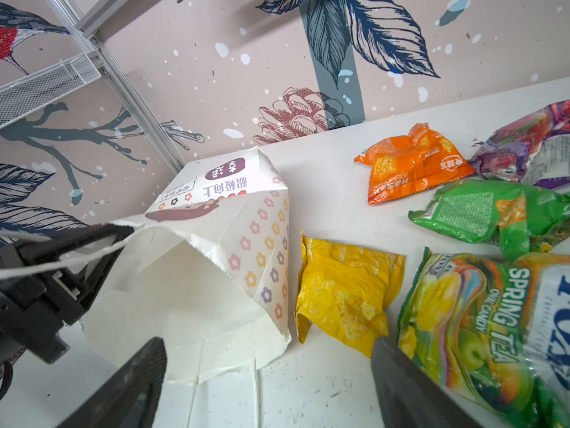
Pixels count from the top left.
In terms of depth, which comes first from the camera: the spot at pixel (383, 243) or the green-yellow multi-pack at (506, 326)? Reply in plain English.
The closer one is the green-yellow multi-pack at (506, 326).
Not the pixel distance, the real one: how far is the spot at pixel (134, 19) from the green-yellow multi-pack at (506, 326)? Round it. Reply in plain English.
It comes to 82 centimeters.
Please report the distance between the lens and the spot at pixel (187, 224). Round it. Reply in plain English.
22 centimeters or so.
Depth check: which is nearer the camera, the spot at pixel (134, 19) or the spot at pixel (260, 157)? Reply in plain English.
Going with the spot at pixel (260, 157).
